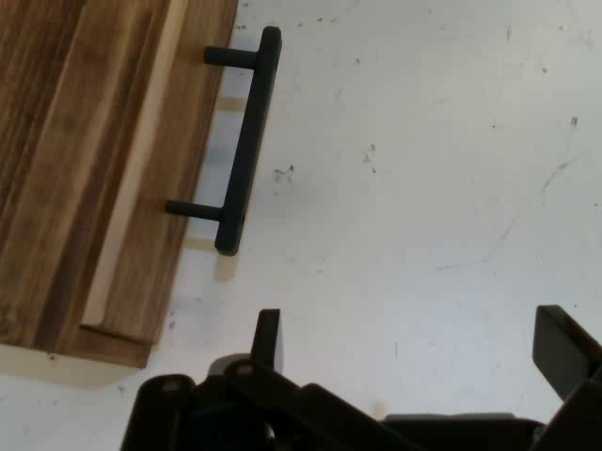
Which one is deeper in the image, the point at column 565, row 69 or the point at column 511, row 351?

The point at column 565, row 69.

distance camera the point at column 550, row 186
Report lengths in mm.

451 mm.

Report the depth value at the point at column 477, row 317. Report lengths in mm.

424 mm.

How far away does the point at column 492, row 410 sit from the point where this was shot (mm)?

403 mm.

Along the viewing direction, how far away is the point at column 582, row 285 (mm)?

425 mm.

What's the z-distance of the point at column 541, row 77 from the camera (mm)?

481 mm.

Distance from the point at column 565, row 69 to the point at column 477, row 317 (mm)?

226 mm.

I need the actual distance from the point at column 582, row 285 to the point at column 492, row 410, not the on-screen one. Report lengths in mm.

115 mm.

